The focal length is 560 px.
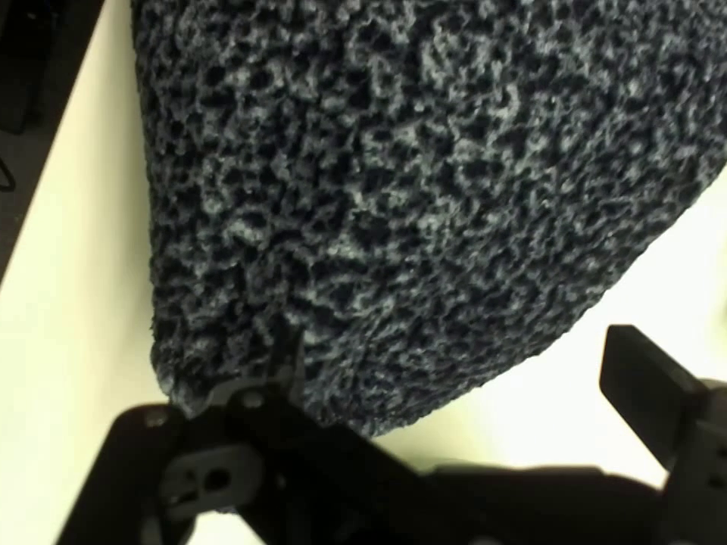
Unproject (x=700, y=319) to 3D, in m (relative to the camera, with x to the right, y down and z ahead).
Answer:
(0.262, 0.037, 0.443)

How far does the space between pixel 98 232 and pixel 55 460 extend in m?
0.158

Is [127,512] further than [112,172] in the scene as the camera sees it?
No

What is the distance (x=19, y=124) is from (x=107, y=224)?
806 mm

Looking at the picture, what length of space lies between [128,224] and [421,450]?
26.0 centimetres

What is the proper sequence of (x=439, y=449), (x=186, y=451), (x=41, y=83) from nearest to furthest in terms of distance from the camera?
(x=186, y=451)
(x=439, y=449)
(x=41, y=83)

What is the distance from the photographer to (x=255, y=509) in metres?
0.113

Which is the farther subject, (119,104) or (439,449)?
(439,449)

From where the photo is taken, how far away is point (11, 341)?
0.341 meters

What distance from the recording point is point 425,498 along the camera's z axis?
81 millimetres

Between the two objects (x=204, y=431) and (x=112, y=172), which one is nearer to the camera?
(x=204, y=431)

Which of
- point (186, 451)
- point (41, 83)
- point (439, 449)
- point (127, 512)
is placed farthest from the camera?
point (41, 83)

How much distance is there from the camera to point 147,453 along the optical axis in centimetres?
9.6

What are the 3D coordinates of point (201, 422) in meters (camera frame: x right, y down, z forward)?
(-0.034, 0.031, 0.114)

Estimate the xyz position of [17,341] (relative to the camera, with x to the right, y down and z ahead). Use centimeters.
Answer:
(-21.8, 4.3, 34.1)

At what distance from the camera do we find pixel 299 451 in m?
0.091

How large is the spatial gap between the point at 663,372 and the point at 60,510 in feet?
1.282

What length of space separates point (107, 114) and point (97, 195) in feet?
0.160

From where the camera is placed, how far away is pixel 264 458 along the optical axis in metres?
0.102

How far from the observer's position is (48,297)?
33.9cm

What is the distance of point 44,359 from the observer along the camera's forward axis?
1.138 feet

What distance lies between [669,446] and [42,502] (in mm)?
387

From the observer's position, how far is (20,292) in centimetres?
33.5
